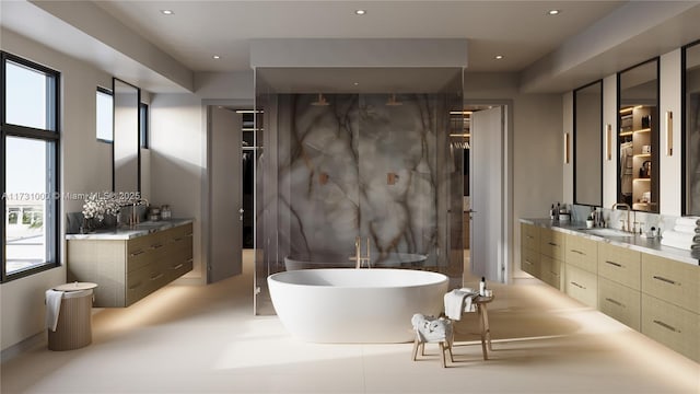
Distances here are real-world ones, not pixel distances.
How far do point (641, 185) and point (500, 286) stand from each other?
7.68 ft

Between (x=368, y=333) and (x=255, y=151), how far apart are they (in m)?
2.10

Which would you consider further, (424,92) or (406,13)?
(424,92)

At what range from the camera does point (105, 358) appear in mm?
4172

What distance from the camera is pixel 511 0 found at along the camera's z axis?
14.2 feet

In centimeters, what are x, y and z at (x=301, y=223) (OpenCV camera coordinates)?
(-46, 25, 562)

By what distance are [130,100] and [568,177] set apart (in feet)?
16.5

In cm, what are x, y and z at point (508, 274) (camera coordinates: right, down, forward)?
(190, 93, 713)

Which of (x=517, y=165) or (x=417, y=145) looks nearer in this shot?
(x=417, y=145)

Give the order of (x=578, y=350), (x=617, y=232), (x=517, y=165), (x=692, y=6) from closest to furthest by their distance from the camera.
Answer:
(x=692, y=6)
(x=578, y=350)
(x=617, y=232)
(x=517, y=165)

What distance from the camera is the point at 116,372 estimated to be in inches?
152

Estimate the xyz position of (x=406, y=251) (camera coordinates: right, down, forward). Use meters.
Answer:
(0.53, 0.51, 5.60)

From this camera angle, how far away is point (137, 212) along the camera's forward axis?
668 cm

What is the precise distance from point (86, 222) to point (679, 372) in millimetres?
4767

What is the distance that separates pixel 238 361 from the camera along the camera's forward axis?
4.12 metres

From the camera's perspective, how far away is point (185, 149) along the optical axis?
7.17 meters

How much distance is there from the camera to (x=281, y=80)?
548 centimetres

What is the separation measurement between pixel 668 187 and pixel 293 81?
10.9ft

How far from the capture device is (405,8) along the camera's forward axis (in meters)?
4.49

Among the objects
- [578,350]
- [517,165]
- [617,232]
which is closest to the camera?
[578,350]

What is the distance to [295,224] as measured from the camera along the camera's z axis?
5613 millimetres

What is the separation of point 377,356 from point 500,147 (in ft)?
12.5
